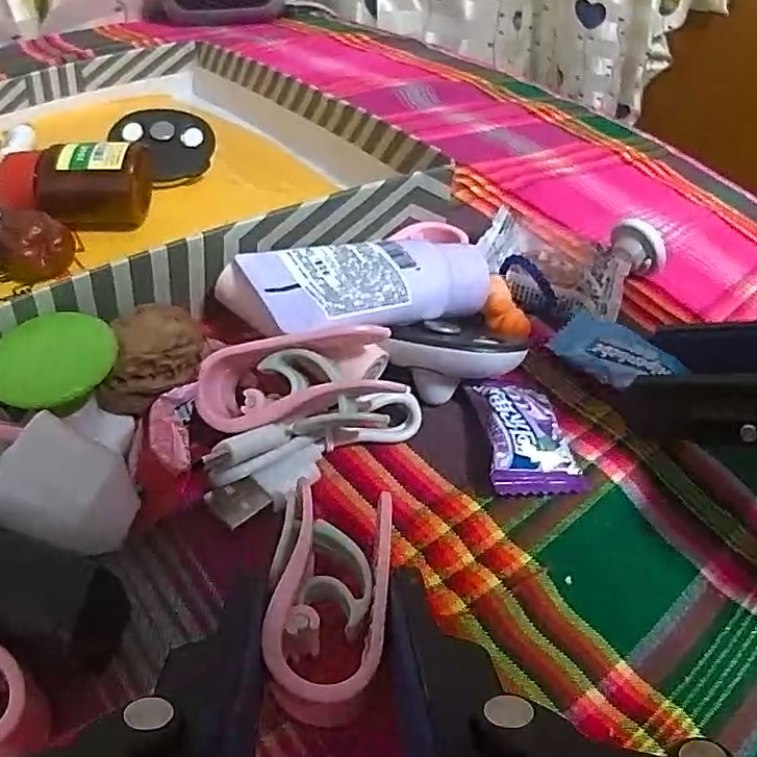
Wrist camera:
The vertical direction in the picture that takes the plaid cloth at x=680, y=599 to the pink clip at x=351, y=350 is up.
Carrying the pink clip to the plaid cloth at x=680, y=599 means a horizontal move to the right in the frame.
